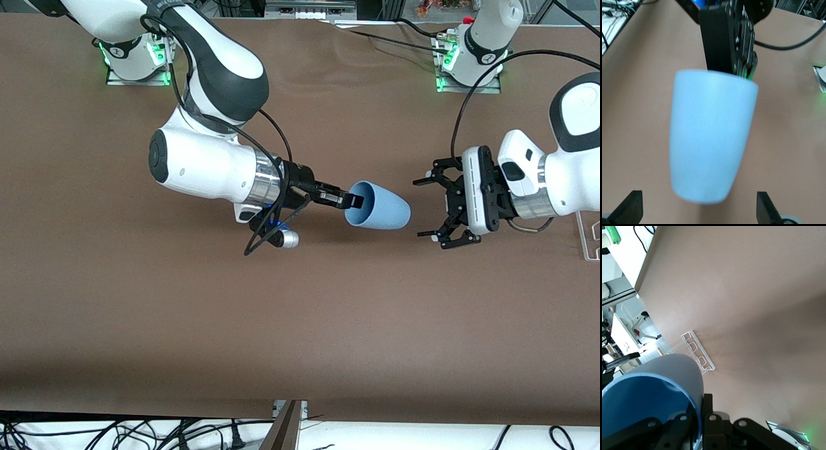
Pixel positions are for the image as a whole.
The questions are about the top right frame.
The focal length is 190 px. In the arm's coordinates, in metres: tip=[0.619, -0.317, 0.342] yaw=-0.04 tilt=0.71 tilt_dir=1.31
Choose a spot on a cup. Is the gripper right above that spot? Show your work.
Cup: pixel (709, 134)
Spot straight below the gripper: (698, 199)
Offset right in the image ≈ 0.002 m
Offset up in the image ≈ 0.042 m
Image right, in the arm's axes = (cos(yaw), sin(yaw)) = (cos(-0.04), sin(-0.04)) = (0.999, -0.040)
Image up, in the arm's axes = (-sin(yaw), cos(yaw)) = (0.040, 0.999)
Move = offset right · image right + offset up · image up = 0.002 · (0.999, -0.040) + 0.042 · (0.040, 0.999) = (0.004, 0.042) m
Target = tip + move = (0.619, -0.317) + (0.004, 0.042) = (0.623, -0.275) m
Length of the move = √(0.004² + 0.042²) = 0.042 m
Lined up (within 0.02 m)? 0.042 ≥ 0.02, so no
